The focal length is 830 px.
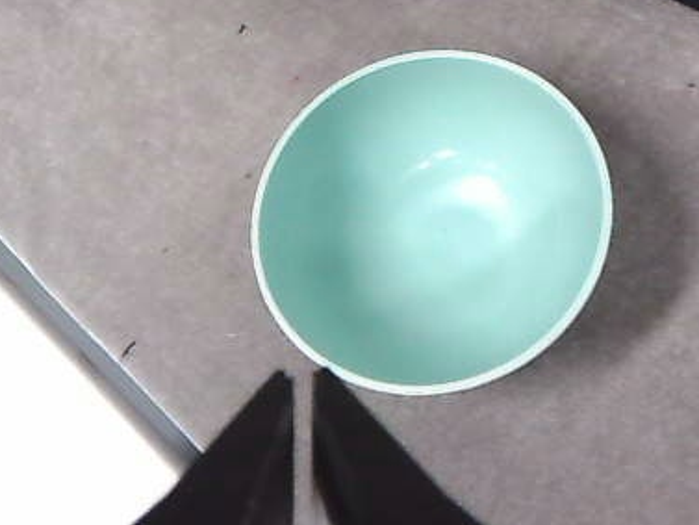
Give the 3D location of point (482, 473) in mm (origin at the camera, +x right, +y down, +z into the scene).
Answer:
(46, 74, 303)

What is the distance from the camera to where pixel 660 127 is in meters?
0.318

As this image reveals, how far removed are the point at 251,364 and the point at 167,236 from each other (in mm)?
73

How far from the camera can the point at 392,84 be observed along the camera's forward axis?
0.305 meters

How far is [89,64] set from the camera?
0.412m

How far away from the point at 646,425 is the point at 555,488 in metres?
0.037

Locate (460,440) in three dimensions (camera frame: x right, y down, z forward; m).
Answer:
(0.040, 0.063, 0.309)

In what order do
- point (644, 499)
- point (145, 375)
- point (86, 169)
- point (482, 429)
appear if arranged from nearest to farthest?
point (644, 499)
point (482, 429)
point (145, 375)
point (86, 169)

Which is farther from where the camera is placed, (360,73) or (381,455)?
(360,73)

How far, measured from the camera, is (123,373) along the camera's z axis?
35.8cm

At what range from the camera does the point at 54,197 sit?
1.294ft

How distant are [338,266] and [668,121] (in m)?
0.135

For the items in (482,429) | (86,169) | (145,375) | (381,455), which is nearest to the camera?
(381,455)

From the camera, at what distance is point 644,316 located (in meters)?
0.302

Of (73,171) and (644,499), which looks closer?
(644,499)

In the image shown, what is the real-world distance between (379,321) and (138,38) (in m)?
0.200

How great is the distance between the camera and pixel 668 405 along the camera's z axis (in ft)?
0.956

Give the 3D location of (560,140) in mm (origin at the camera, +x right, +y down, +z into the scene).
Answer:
(71, -41, 283)

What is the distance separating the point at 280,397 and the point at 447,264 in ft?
0.723

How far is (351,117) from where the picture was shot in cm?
31.3

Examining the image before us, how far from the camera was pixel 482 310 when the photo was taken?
1.030 feet

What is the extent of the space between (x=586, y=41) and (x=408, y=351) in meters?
0.146
